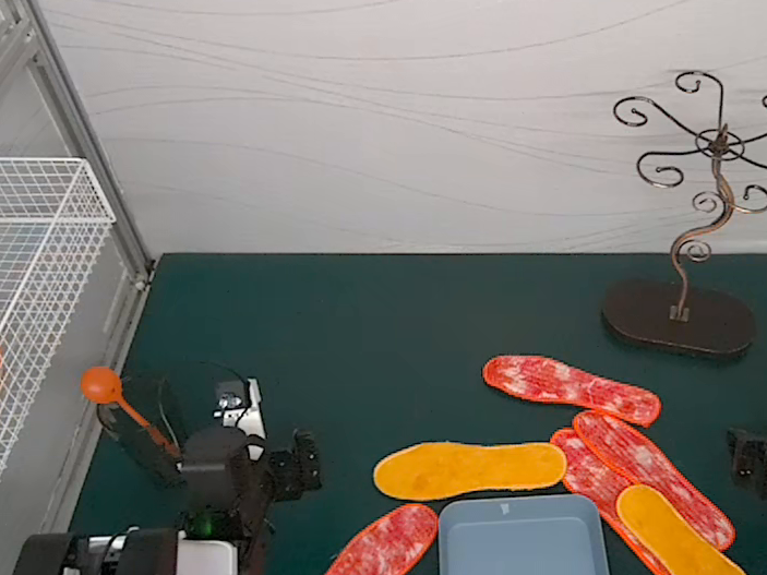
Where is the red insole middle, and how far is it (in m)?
(640, 463), 1.002 m
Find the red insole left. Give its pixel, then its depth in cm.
(402, 537), 93.9 cm
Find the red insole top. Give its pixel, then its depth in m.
(522, 376), 1.092 m
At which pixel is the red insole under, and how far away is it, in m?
(583, 476), 0.995 m
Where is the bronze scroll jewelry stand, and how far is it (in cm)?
(661, 312), 115.4 cm
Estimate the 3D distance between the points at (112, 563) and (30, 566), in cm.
4.9
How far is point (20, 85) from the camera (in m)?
0.971
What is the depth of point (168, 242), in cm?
125.0
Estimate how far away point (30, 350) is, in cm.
68.3
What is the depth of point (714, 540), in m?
0.938
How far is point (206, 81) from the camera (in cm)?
103.1
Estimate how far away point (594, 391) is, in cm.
107.7
